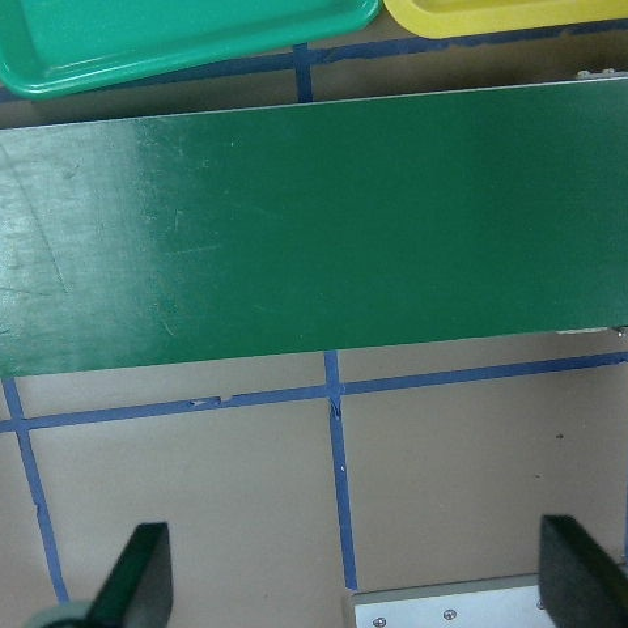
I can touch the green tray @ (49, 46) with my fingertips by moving 181 millimetres left, 205 millimetres up and 260 millimetres forward.
